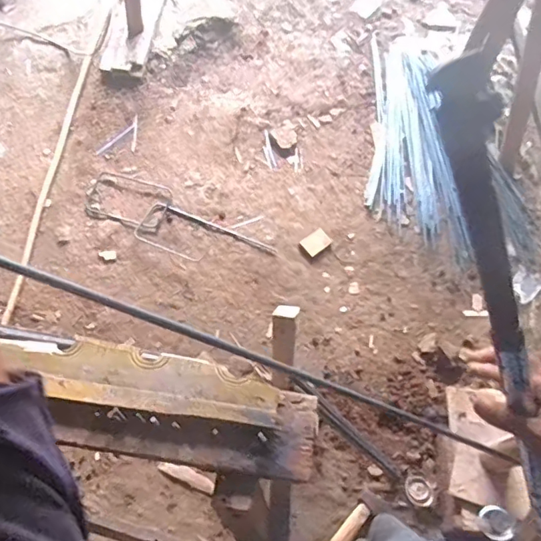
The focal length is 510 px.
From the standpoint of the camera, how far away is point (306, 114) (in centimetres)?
209.4

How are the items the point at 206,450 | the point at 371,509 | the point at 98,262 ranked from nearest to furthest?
the point at 206,450
the point at 371,509
the point at 98,262

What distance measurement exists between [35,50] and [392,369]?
1.92 m

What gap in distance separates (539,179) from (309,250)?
1073mm

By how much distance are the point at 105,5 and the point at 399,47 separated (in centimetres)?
132.7

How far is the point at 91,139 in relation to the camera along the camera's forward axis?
192.7 cm

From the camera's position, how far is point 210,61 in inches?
85.77

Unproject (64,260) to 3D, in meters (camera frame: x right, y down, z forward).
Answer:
(-0.684, -0.034, 1.691)

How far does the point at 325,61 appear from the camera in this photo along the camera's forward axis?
88.37 inches

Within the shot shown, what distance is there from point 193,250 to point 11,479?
1491 mm

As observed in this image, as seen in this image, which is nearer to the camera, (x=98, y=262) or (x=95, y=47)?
(x=98, y=262)

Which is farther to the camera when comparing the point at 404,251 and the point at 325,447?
the point at 404,251

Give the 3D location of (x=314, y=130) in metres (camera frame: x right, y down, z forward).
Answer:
(0.176, -0.564, 2.053)

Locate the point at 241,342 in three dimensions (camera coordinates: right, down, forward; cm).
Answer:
(-9.3, 23.1, 163.6)

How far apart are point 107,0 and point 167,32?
1.111ft

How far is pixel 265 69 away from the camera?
7.193 ft

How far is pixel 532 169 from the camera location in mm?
2096

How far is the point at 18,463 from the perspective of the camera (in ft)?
0.79

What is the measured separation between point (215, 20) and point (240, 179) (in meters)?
0.90

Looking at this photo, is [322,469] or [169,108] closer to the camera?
[322,469]

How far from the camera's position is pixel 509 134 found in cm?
211.5

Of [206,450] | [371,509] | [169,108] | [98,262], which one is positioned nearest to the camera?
[206,450]

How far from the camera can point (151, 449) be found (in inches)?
28.29
